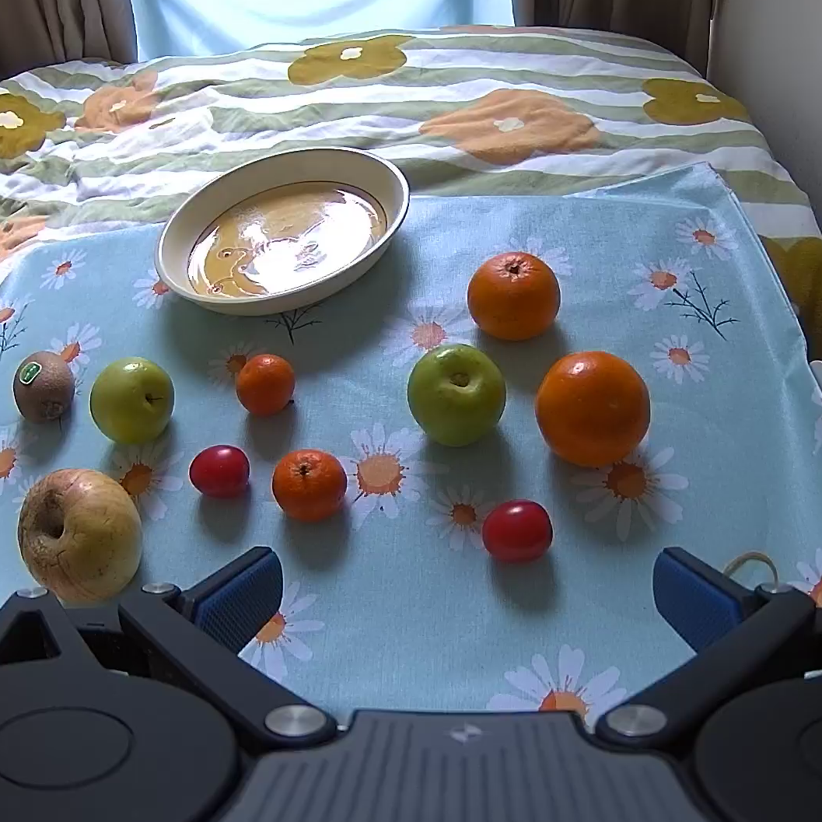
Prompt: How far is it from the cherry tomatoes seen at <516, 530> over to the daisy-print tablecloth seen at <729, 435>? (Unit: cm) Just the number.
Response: 14.7

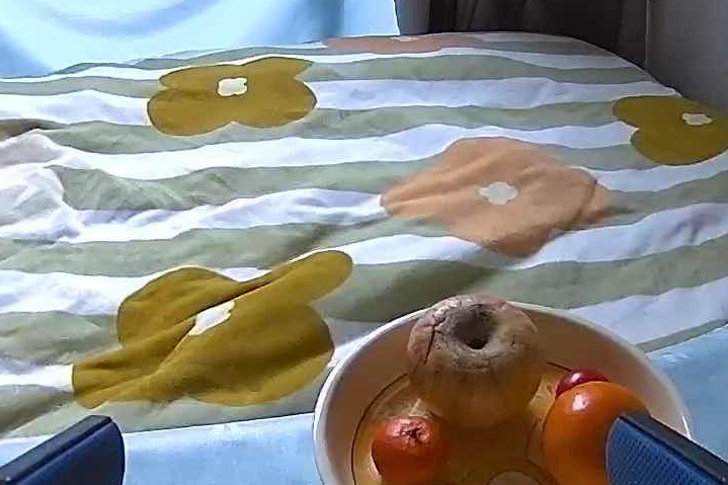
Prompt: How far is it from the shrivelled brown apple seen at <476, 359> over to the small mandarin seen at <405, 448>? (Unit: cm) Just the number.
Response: 5.6

